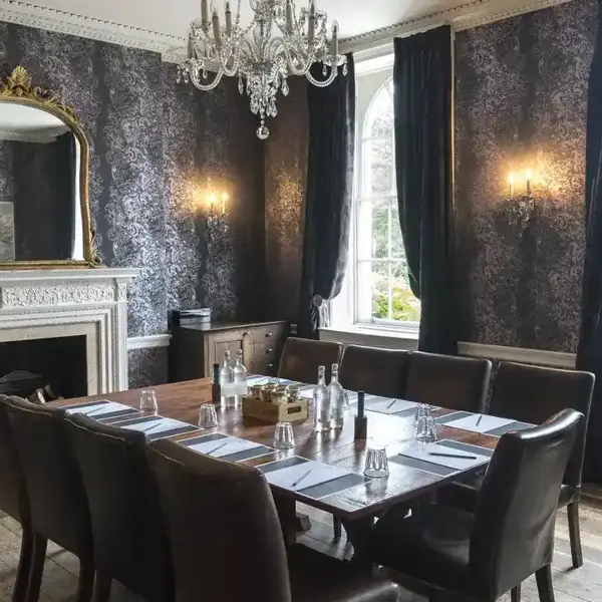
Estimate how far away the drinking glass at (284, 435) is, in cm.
260.5
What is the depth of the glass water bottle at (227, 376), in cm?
333.6
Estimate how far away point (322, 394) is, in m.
2.885
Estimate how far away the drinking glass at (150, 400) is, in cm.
325.4
